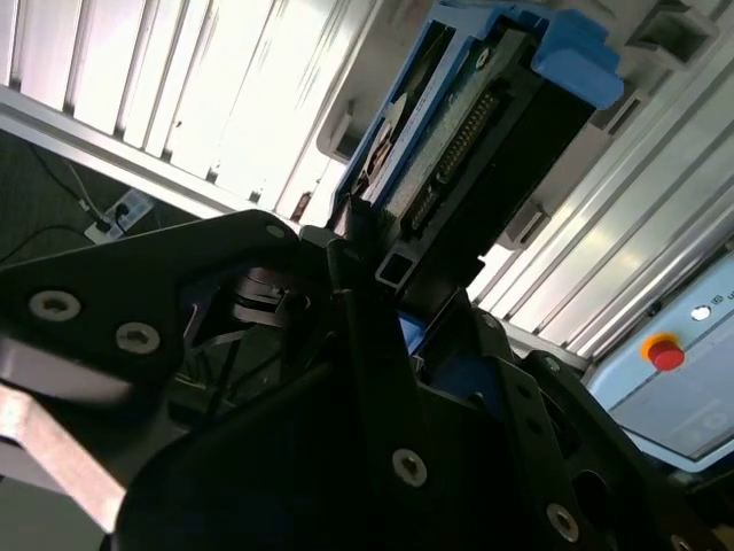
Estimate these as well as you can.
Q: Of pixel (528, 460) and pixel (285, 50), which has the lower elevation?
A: pixel (285, 50)
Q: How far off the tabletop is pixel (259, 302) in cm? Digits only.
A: 29.0
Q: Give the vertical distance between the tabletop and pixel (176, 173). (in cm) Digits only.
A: 0.0
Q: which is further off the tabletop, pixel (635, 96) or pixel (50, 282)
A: pixel (50, 282)
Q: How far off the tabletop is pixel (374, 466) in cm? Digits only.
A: 33.8
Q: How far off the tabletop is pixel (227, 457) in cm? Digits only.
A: 33.9
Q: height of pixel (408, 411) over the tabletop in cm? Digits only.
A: 32.6
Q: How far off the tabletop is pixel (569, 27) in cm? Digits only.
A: 27.2
